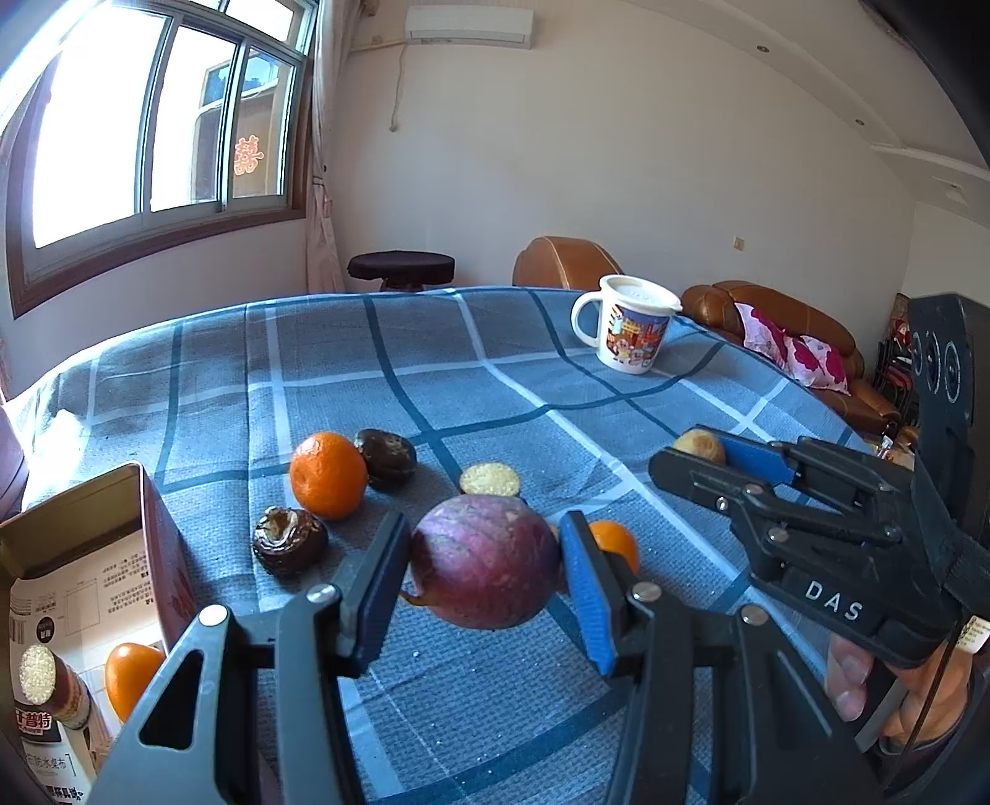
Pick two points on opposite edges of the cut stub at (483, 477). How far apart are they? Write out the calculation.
Real size ≈ 3.2 cm
Endpoints: (460, 476), (520, 480)
Size in pixels = √((520 - 460)² + (480 - 476)²) = 60 px
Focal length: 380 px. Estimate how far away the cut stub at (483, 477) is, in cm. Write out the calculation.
Distance = focal length × real size / size in pixels = 380 × 3.2 / 60 = 20.3 cm
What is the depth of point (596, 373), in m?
0.411
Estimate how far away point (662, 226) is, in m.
2.076
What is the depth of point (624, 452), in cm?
27.8
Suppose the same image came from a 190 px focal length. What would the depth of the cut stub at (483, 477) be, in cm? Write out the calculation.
Distance = focal length × real size / size in pixels = 190 × 3.2 / 60 = 10.1 cm
